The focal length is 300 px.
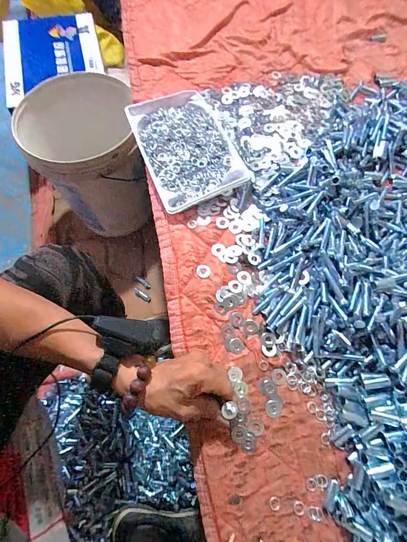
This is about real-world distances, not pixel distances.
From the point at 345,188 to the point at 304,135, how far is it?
12.7cm

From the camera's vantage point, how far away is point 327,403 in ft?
1.355

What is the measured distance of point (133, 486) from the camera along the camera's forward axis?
2.335 ft

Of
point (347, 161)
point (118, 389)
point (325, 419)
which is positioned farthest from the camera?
point (347, 161)

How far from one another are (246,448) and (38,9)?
1334 millimetres

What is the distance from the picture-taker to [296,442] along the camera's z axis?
15.61 inches

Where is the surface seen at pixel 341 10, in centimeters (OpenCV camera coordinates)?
(29.0, -54.7, 62.8)

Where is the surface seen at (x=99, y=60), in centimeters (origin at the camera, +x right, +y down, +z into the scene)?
(-29.7, -59.9, 85.1)

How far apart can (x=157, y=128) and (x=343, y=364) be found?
0.482 metres

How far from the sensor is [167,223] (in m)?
0.497

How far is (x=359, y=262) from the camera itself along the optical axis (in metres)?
0.429

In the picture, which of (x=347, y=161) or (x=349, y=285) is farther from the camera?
(x=347, y=161)

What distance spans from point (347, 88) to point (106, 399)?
905 millimetres

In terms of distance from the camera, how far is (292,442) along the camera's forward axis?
0.396 m

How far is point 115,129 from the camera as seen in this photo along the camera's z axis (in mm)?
804

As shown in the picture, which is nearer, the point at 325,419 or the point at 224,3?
the point at 325,419

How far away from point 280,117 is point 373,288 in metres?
0.341

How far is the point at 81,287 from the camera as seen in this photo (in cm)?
41.8

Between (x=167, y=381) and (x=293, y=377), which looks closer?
(x=167, y=381)

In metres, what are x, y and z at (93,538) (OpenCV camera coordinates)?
(-0.257, 0.625, 0.695)

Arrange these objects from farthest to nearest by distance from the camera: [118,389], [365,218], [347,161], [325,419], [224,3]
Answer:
[224,3] > [347,161] > [365,218] > [325,419] > [118,389]

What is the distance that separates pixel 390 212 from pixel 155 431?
696 mm

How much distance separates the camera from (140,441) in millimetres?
737
